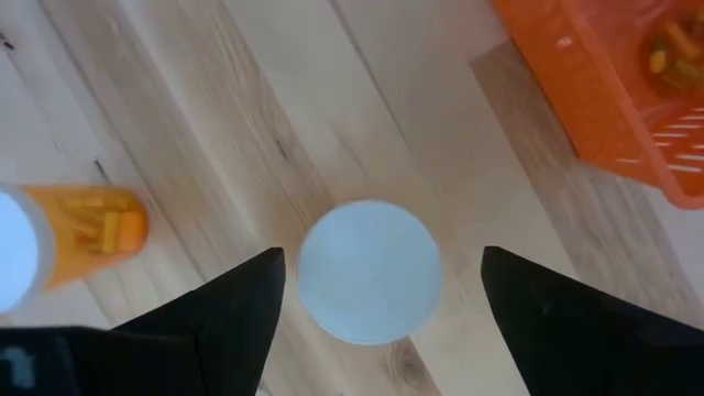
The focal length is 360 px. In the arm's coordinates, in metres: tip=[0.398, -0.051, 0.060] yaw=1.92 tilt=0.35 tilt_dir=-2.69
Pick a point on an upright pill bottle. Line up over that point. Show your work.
Upright pill bottle: at (369, 271)
Where the gripper would land: (387, 263)
Offset right in the image ≈ -0.006 m
Offset up in the image ≈ -0.002 m
Image right, in the arm's axes = (cos(yaw), sin(yaw)) = (cos(1.92), sin(1.92)) = (-0.342, 0.940)
Image up, in the arm's axes = (-sin(yaw), cos(yaw)) = (-0.940, -0.342)
Move = offset right × image right + offset up × image up = -0.006 × (-0.342, 0.940) + (-0.002) × (-0.940, -0.342) = (0.004, -0.005) m
Goal = tip + move = (0.398, -0.051) + (0.004, -0.005) = (0.402, -0.056) m
Distance to move = √(0.004² + (-0.005)²) = 0.006 m
Lined up before moving (within 0.02 m)? 0.006 < 0.02, so yes
